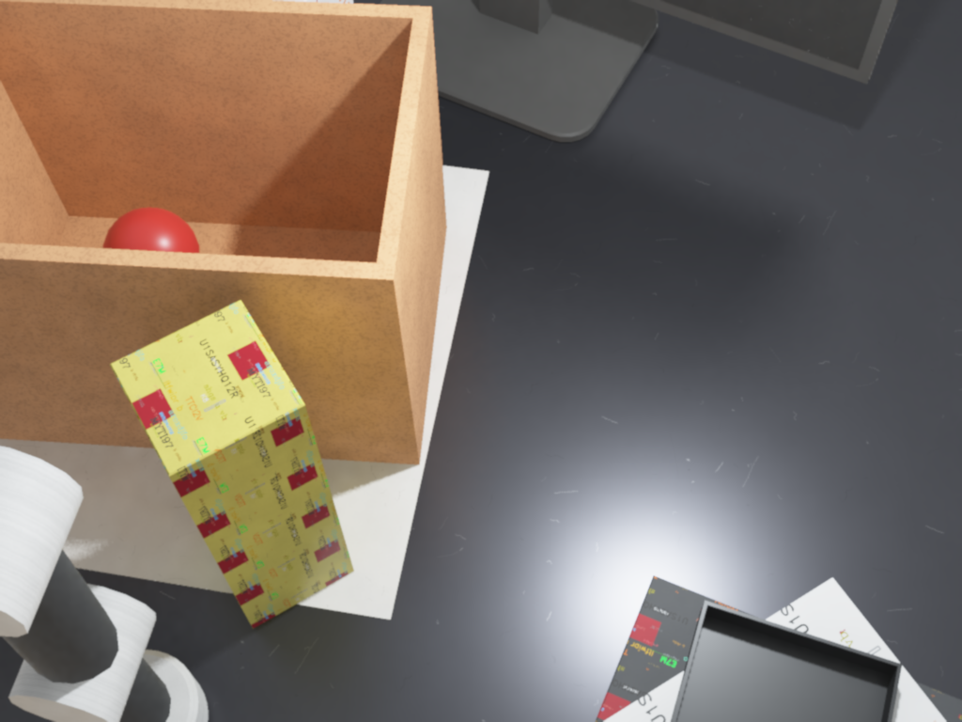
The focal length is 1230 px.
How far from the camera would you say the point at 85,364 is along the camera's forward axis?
743 millimetres

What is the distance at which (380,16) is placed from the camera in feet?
2.418

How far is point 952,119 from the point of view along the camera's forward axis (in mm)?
975

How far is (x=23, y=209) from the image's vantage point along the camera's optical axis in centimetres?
85.9

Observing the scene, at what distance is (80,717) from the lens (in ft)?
2.008

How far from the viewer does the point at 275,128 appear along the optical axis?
2.729 ft

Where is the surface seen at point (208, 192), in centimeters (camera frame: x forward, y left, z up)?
(89.9, 20.0, 12.4)

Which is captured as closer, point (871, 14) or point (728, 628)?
point (728, 628)

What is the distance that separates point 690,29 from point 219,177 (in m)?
0.420

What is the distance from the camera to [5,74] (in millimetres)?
807

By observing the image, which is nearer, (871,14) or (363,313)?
(363,313)

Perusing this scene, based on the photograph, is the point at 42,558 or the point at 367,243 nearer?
the point at 42,558

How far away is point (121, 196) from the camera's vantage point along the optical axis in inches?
35.90

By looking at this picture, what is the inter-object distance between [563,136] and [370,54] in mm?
240

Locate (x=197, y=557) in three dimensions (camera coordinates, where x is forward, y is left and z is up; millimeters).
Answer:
(797, 184, -128)

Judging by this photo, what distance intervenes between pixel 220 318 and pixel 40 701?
0.207 m

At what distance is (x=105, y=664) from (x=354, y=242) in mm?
408

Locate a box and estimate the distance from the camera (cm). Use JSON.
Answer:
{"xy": [240, 459], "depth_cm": 60.4}
